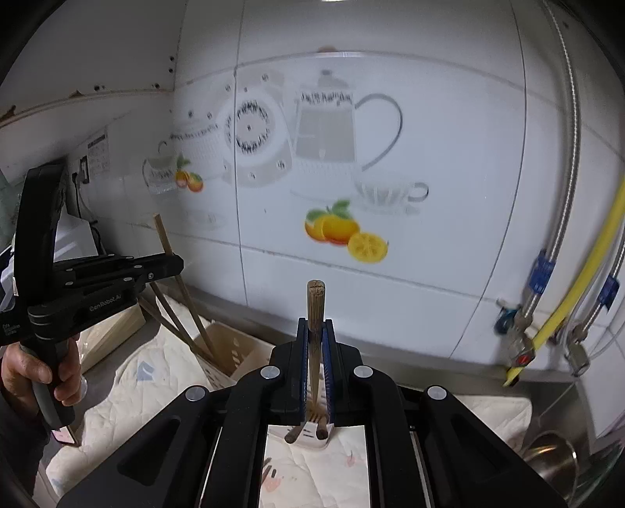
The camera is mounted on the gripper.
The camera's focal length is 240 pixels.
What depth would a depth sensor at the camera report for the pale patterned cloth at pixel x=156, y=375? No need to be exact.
13 inches
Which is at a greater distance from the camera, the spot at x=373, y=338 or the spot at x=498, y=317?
the spot at x=373, y=338
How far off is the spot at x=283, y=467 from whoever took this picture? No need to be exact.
9 inches
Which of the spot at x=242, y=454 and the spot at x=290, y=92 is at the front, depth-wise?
the spot at x=242, y=454
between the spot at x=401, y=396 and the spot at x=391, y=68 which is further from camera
the spot at x=391, y=68
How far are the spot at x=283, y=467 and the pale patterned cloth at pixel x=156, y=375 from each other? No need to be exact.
10 inches
